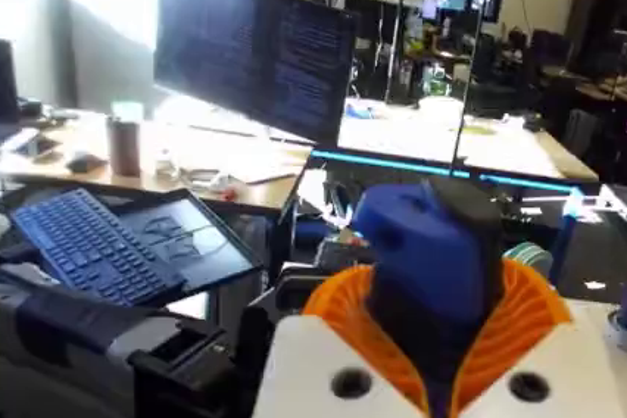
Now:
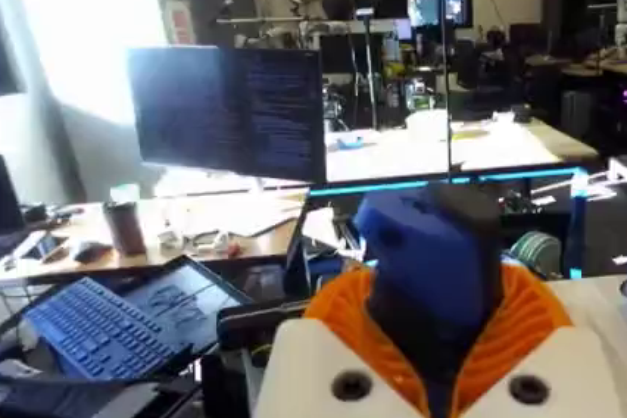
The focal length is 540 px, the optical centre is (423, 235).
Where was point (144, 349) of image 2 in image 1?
[136, 275]
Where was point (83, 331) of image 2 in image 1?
[73, 244]
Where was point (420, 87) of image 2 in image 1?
[439, 72]
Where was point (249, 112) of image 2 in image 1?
[274, 59]
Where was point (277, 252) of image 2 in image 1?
[271, 205]
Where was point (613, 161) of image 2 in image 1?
[605, 187]
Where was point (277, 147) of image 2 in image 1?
[295, 102]
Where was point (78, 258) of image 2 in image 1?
[70, 166]
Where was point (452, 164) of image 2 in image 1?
[457, 156]
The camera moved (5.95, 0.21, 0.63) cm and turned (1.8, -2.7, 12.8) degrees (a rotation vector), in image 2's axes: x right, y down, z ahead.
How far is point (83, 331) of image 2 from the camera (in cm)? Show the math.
In image 1: (73, 244)
Lens distortion: small
With the camera's turn undone = (73, 244) rotated by (-1.8, 2.7, -12.8) degrees = (119, 333)
Disparity in x = 119 - 83 = 36 px
Pixels from centre = 119 - 423 = -304 px
Depth = (focal length * move right - pixels from centre * move ahead) / disparity = (540 * 5.95 - (-304) * 0.63) / 36 = (3213 - (-191.52)) / 36 = 3404.52 / 36 = 94.6 cm
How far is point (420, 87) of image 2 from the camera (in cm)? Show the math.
In image 1: (439, 72)
Lens distortion: small
With the camera's turn undone = (439, 72) rotated by (-1.8, 2.7, -12.8) degrees = (430, 88)
Disparity in x = 430 - 420 = 10 px
Pixels from centre = 430 - 423 = 7 px
Depth = (focal length * move right - pixels from centre * move ahead) / disparity = (540 * 5.95 - 7 * 0.63) / 10 = (3213 - 4.41) / 10 = 3208.59 / 10 = 320.9 cm
